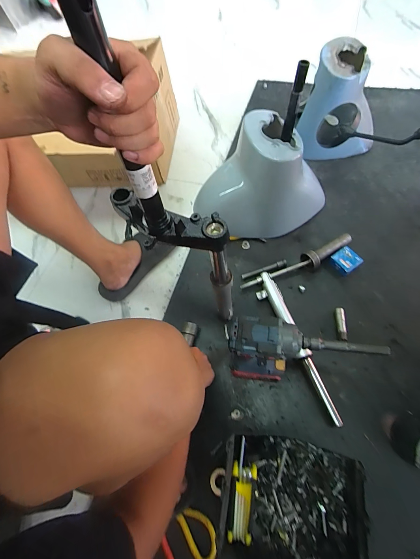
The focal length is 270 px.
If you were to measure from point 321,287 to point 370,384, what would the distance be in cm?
25.5

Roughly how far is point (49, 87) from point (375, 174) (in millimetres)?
966

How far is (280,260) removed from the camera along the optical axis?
755 millimetres

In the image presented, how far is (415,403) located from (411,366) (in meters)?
0.077

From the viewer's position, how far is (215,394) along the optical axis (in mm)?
647

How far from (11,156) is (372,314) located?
844 mm

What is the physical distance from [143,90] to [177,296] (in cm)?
60.0

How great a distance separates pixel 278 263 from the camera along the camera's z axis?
2.464 feet

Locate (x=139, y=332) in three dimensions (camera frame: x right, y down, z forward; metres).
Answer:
(-0.068, 0.052, 0.270)

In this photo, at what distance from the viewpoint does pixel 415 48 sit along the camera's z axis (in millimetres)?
1173

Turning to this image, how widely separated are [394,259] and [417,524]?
568 mm

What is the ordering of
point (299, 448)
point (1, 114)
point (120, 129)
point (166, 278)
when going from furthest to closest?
point (166, 278), point (299, 448), point (1, 114), point (120, 129)

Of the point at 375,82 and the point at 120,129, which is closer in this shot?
the point at 120,129

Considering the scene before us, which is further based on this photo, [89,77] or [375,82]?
[375,82]

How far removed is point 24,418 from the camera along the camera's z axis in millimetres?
233

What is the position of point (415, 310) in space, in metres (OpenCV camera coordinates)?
(0.507, 0.076, 0.655)

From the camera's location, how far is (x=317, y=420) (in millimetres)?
585

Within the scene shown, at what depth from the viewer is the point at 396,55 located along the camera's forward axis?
1.206 meters

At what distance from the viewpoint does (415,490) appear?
520 millimetres

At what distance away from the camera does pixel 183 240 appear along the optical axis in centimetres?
38.2

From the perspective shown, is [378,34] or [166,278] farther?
[378,34]

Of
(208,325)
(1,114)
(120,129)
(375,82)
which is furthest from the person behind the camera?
(375,82)

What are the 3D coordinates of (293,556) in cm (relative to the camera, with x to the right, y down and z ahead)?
(13.5, 44.2, 43.5)
